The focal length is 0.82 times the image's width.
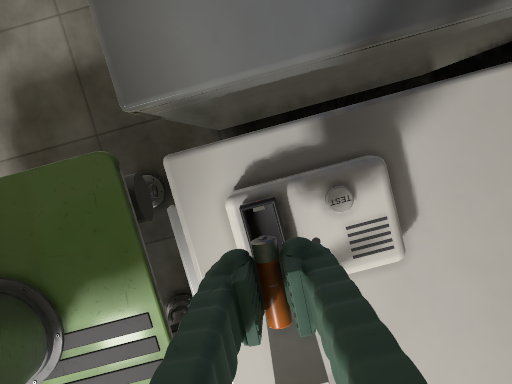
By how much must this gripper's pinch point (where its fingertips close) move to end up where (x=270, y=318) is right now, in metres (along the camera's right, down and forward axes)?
(-0.001, 0.019, -0.001)

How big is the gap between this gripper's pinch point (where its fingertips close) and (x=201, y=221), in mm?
122

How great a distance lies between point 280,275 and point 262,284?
0.011 meters

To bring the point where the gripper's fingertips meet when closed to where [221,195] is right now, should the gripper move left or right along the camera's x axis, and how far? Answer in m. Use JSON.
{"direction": "left", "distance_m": 0.036}

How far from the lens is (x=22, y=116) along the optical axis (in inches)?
45.74

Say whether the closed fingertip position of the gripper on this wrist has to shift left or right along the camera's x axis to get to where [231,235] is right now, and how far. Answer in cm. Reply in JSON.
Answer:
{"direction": "left", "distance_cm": 2.8}

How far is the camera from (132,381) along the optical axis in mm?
706

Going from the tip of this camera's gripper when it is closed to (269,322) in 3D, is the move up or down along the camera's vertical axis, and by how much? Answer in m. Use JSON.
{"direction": "down", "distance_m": 0.022}

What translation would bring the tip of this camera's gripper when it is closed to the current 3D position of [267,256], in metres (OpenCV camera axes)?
(-0.003, -0.015, -0.007)

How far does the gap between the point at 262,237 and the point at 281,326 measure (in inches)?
1.93

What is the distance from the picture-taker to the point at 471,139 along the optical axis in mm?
327

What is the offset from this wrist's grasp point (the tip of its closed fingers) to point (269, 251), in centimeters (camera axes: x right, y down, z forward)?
(-0.2, -1.8, -0.7)

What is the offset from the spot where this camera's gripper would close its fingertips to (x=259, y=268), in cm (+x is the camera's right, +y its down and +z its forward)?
(-0.7, -0.8, -0.4)

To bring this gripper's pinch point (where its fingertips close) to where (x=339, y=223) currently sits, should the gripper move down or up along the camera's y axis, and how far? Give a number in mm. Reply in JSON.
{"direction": "up", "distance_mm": 27}

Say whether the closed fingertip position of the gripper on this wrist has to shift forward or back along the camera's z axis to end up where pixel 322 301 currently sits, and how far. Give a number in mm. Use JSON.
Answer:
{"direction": "back", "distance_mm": 69}

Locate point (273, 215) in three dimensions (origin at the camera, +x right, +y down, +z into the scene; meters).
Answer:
(0.012, 0.017, 0.298)

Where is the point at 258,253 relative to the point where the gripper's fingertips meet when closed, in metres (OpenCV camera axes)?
(-0.007, -0.017, -0.007)

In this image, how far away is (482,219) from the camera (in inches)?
13.20

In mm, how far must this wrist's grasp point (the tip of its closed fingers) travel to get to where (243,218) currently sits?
70
